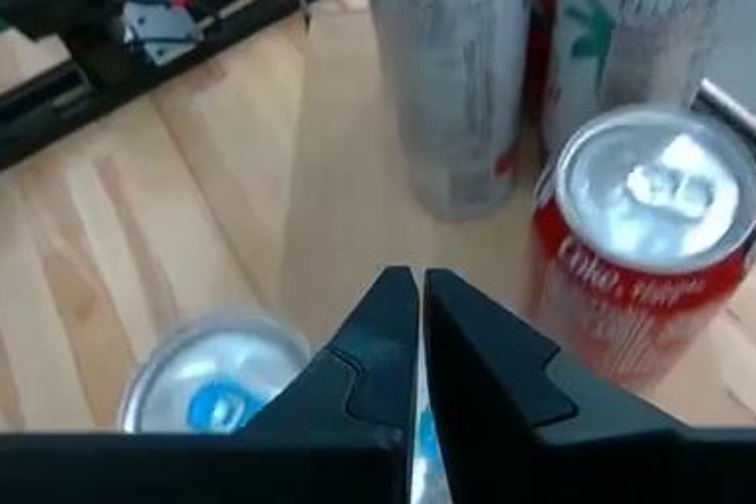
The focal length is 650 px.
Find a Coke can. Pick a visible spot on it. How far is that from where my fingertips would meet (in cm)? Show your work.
Where the fingertips would meet: at (431, 300), depth ~ 10.9 cm
Coke can: at (653, 187), depth ~ 18.1 cm
Ahead = object depth - fingertip depth = 18.1 - 10.9 = 7.2 cm
Right of the fingertips ~ 7.0 cm
Down from the fingertips ~ -1.9 cm
Distance = sqrt(ahead**2 + right**2 + down**2) = sqrt(7.2**2 + 7.0**2 + (-1.9)**2) = 10.2 cm
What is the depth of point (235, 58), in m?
0.61
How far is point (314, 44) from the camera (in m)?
0.40
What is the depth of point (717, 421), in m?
0.39
